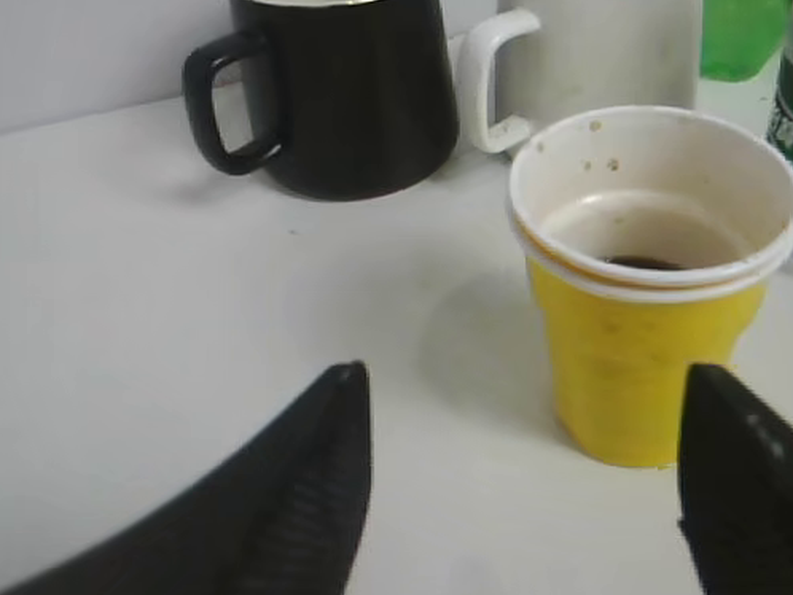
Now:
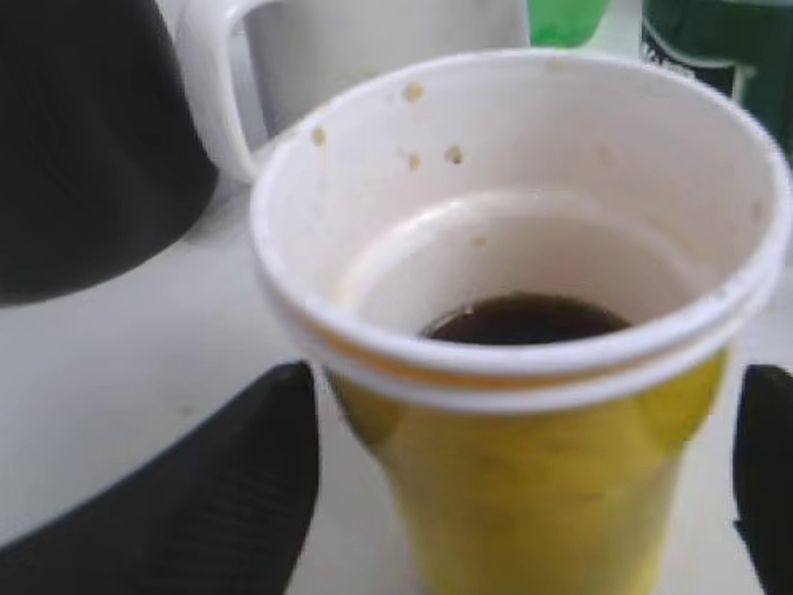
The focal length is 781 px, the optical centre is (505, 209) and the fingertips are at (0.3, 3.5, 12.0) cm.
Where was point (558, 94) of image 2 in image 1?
[682, 138]
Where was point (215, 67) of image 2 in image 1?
[480, 75]
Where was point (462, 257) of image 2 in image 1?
[607, 228]
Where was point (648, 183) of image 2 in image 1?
[731, 200]
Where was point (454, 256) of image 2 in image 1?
[603, 227]
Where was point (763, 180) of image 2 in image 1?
[791, 208]
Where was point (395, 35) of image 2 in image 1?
[597, 70]
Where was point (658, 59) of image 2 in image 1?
[780, 115]
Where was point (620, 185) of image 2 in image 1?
[713, 198]
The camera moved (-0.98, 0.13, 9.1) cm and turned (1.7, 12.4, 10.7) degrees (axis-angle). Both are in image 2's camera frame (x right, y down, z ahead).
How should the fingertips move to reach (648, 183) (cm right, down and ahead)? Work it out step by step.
Match in image 1: (731, 200)
Lens distortion: small
Corrected for the turn = (731, 200) rotated by (-1.7, -12.4, -10.7) degrees = (554, 198)
Disparity in x = 554 - 648 = -94 px
Pixels from centre = 554 - 505 = 49 px
Depth = (focal length × move right - pixels from centre × move ahead) / disparity = (781 × (-0.98) - 49 × 9.1) / (-94) = (-765.38 - 445.9) / (-94) = -1211.28 / (-94) = 12.9 cm
Right of the camera = (x - centre x) × depth / focal length = (648 - 505) × 12.9 / 781 = 2.4 cm
Down from the camera = (y - centre y) × depth / focal length = (183 - 209) × 12.9 / 781 = -0.4 cm
From the fingertips = (right, down, depth) - fingertips = (2.4, -0.4, 12.9) - (0.3, 3.5, 12.0) = (2.1, -3.9, 0.9) cm
Between the fingers? no
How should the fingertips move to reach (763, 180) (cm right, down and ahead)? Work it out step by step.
Match in image 1: (791, 208)
Lens distortion: small
Corrected for the turn = (791, 208) rotated by (-1.7, -12.4, -10.7) degrees = (609, 196)
Disparity in x = 609 - 763 = -154 px
Pixels from centre = 609 - 505 = 104 px
Depth = (focal length × move right - pixels from centre × move ahead) / disparity = (781 × (-0.98) - 104 × 9.1) / (-154) = (-765.38 - 946.4) / (-154) = -1711.78 / (-154) = 11.1 cm
Right of the camera = (x - centre x) × depth / focal length = (763 - 505) × 11.1 / 781 = 3.7 cm
Down from the camera = (y - centre y) × depth / focal length = (180 - 209) × 11.1 / 781 = -0.4 cm
From the fingertips = (right, down, depth) - fingertips = (3.7, -0.4, 11.1) - (0.3, 3.5, 12.0) = (3.4, -3.9, -0.9) cm
Between the fingers? no
